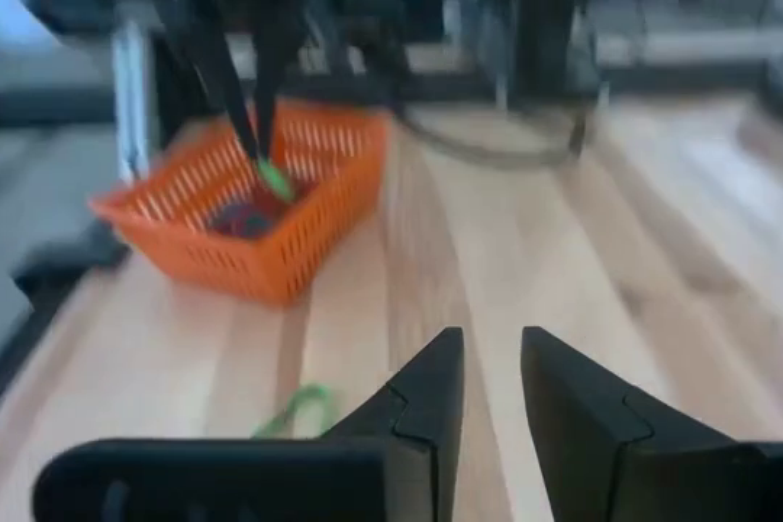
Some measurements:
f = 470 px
### In a straight line, how far is the orange bin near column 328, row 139 from the fingertips? Reply in plain English.
My estimate: 277 millimeters.

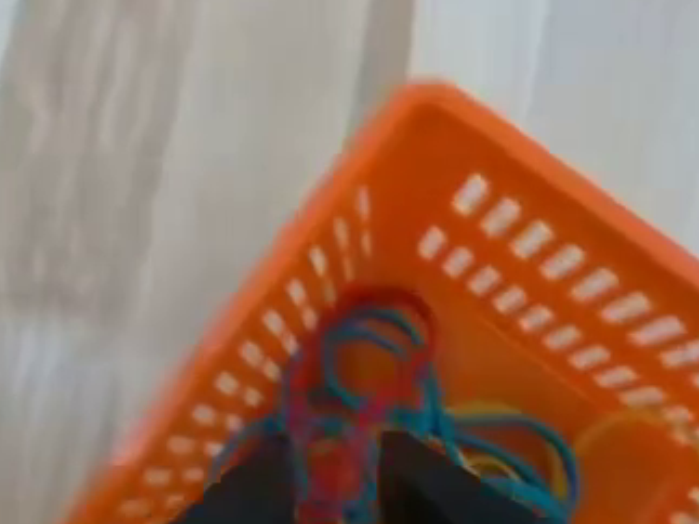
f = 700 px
### In a straight line, how far is the orange bin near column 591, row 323 from the fingertips? Reply in plain English.
My estimate: 64 millimeters.

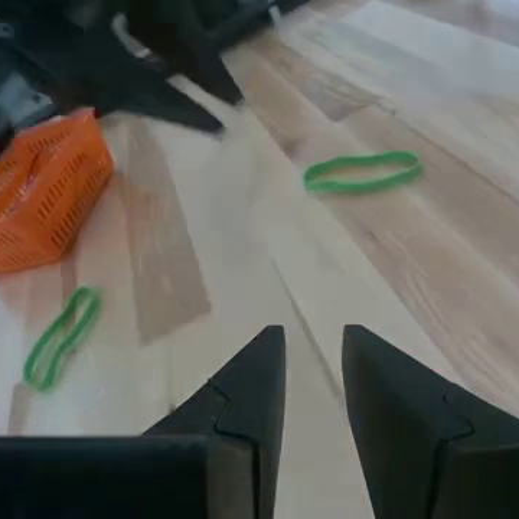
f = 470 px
### In a straight line, how far is the orange bin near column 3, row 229 from the fingertips? Reply in plain English.
My estimate: 303 millimeters.

